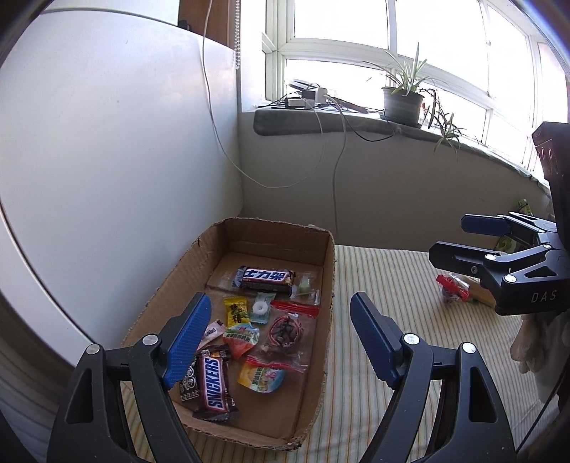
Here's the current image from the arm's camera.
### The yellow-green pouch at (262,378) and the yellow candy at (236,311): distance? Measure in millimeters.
The Euclidean distance from the yellow-green pouch at (262,378) to the yellow candy at (236,311) measures 94 mm.

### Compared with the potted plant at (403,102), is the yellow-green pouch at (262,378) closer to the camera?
Yes

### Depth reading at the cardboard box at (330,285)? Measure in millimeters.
Seen from the camera, the cardboard box at (330,285) lies at a depth of 226 mm.

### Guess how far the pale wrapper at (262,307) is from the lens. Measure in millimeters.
The range from the camera to the pale wrapper at (262,307) is 253 mm.

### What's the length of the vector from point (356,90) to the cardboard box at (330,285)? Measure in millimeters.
The actual distance between point (356,90) and the cardboard box at (330,285) is close to 1348 mm.

